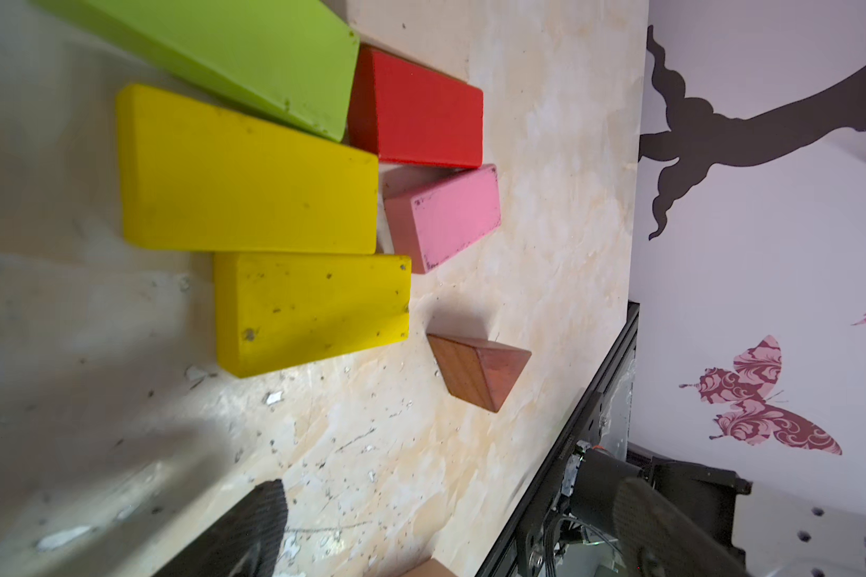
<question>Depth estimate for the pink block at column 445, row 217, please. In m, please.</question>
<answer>0.142 m.</answer>
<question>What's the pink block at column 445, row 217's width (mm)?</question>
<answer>29 mm.</answer>
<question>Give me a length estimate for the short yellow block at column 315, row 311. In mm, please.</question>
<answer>60 mm.</answer>
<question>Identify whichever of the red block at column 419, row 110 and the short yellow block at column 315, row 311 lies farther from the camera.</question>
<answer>The red block.</answer>
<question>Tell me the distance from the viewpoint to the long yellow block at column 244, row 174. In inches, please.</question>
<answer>3.2 in.</answer>
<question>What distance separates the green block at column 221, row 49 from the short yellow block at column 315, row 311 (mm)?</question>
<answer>60 mm.</answer>
